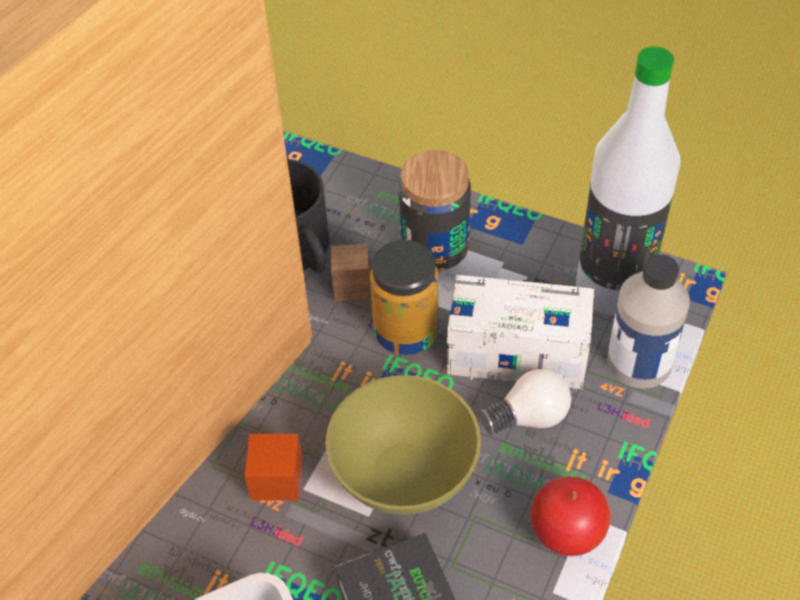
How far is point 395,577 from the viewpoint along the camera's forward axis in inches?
38.99

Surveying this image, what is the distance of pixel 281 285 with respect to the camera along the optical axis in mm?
1075

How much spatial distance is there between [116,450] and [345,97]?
5.065 ft

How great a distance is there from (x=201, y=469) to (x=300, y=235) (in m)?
0.256

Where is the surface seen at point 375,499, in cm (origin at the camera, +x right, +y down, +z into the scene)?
(-2.2, 17.8, 106.0)

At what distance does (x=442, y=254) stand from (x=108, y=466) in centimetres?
41.1

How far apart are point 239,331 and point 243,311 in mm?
21

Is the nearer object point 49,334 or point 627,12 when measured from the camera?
point 49,334

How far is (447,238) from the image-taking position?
1.188m

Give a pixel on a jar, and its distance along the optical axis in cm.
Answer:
(436,205), 115.1 cm

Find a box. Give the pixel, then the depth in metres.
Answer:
(518, 329), 1.090 metres

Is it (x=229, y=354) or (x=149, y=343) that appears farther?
(x=229, y=354)

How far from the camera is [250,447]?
1060 millimetres

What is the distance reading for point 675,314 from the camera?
1059 mm

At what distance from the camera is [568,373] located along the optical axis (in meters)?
1.122

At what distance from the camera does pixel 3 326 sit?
2.541ft

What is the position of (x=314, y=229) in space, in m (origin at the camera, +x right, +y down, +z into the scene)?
(-0.086, -0.071, 1.204)

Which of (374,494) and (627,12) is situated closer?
(374,494)

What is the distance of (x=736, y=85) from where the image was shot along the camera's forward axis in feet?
7.872
